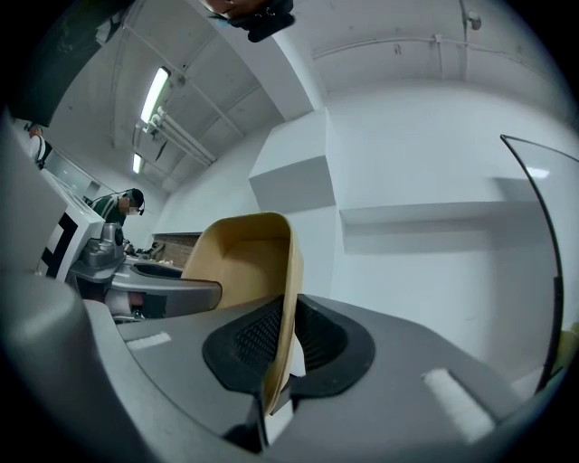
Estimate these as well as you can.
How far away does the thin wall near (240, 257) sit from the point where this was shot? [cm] Approximately 15.4 cm.
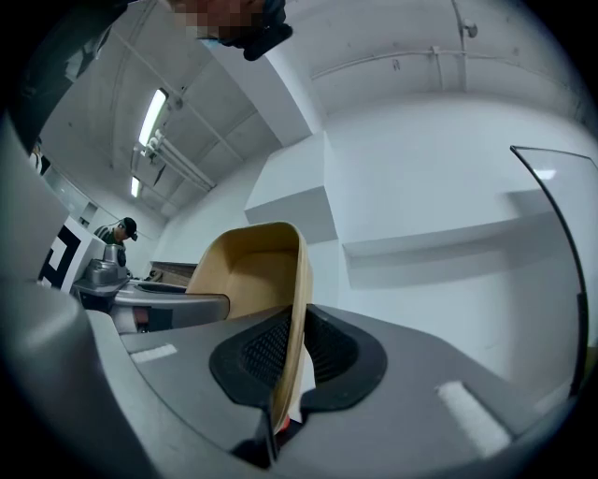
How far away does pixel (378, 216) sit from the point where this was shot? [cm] Approximately 49.7 cm.
